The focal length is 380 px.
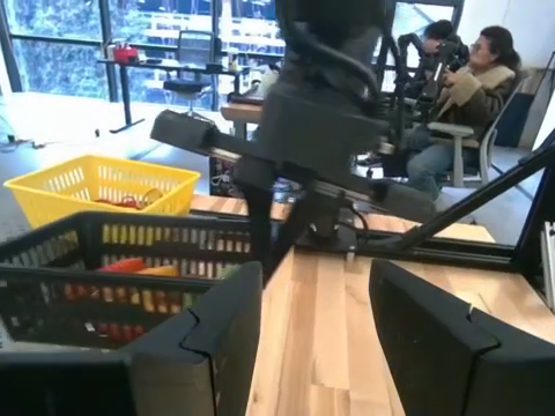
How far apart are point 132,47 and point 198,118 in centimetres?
474.8

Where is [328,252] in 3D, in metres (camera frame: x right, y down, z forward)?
(0.095, 0.082, 0.686)

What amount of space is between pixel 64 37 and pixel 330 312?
5.355 meters

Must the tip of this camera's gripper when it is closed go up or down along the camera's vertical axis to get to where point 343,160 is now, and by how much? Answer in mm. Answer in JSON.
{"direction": "up", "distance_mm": 43}

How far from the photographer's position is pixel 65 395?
0.036m

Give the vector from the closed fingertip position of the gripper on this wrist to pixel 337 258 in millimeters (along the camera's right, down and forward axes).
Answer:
(95, 70, 562)

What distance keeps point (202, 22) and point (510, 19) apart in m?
3.252

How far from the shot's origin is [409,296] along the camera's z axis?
8.0cm

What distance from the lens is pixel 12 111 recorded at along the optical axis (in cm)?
441.1

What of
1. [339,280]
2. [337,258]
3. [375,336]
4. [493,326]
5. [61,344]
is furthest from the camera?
[337,258]

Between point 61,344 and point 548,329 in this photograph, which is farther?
point 548,329

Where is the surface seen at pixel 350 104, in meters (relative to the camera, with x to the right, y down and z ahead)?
(0.037, -0.052, 0.188)

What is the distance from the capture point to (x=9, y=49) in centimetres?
465.7

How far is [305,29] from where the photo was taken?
199 mm

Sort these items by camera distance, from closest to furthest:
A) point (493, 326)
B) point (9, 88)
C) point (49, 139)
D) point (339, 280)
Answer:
point (493, 326)
point (339, 280)
point (49, 139)
point (9, 88)

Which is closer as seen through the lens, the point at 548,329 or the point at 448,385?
the point at 448,385

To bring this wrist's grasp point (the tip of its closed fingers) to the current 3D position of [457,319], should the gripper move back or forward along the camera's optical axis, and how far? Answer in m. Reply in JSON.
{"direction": "back", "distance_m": 0.041}

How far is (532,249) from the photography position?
2.056ft

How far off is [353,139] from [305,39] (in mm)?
65

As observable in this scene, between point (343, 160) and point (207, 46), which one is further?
point (207, 46)

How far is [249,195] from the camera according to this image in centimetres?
23.4

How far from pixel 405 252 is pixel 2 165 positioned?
3677mm

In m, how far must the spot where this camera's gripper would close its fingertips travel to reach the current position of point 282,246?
0.139

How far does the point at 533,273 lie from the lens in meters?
0.636

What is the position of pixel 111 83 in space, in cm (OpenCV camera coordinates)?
(-209.5, -157.1, 477.9)

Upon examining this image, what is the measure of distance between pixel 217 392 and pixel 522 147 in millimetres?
4847

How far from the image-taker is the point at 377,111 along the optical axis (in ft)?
0.622
